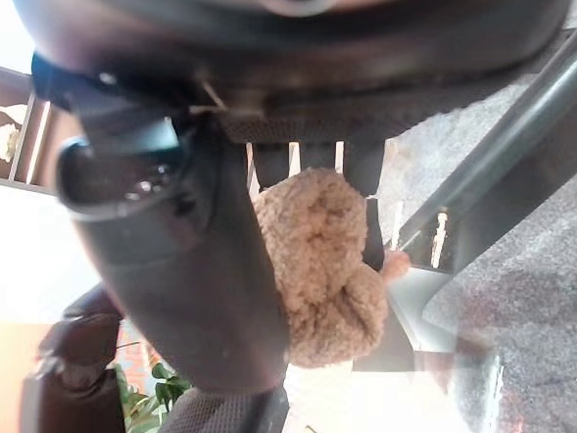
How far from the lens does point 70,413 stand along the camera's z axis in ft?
0.436

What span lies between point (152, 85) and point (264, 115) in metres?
0.020

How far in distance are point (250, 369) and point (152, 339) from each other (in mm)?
30

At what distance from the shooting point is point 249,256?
71mm

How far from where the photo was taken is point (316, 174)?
88 mm

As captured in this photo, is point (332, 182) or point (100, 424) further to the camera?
point (100, 424)

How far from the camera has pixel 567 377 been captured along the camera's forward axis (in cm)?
18.6

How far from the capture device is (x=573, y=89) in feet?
0.583

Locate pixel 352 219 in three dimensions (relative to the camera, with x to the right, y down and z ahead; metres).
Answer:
(0.019, 0.001, 0.087)

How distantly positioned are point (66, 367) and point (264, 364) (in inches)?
4.32

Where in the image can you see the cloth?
(322, 263)

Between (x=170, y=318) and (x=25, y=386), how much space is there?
134 mm

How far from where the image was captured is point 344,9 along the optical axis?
1.67 inches

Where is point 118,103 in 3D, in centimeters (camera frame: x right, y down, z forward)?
(-3.0, -2.0, 5.3)

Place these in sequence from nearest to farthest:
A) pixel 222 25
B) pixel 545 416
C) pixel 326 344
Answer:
pixel 222 25 < pixel 326 344 < pixel 545 416

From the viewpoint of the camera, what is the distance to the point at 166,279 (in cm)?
6.2

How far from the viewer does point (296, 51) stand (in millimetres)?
47

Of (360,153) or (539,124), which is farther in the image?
(539,124)
